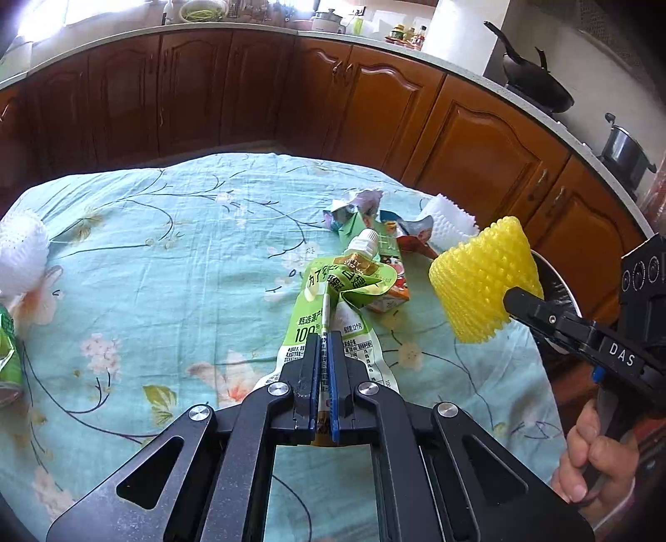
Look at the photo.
**Question:** is the camera less than 4 inches away from pixel [525, 264]
1) No 2) Yes
**Answer:** 1)

**Question:** Pixel [404, 231] further away than pixel [354, 251]?
1) Yes 2) No
**Answer:** 1)

**Question:** Kindly provide the distance between pixel [116, 199] and pixel [111, 266].
1) 4.5 inches 2) 9.0 inches
**Answer:** 1)

**Question:** nearer the camera? pixel [111, 266] or pixel [418, 248]
1) pixel [111, 266] 2) pixel [418, 248]
**Answer:** 1)

